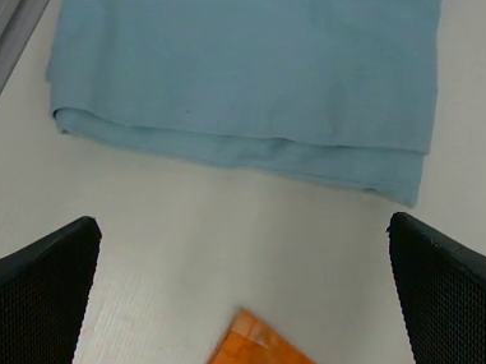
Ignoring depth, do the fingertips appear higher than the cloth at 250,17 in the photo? No.
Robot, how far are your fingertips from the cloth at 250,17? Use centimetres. Around 32.3 cm, I'd say.
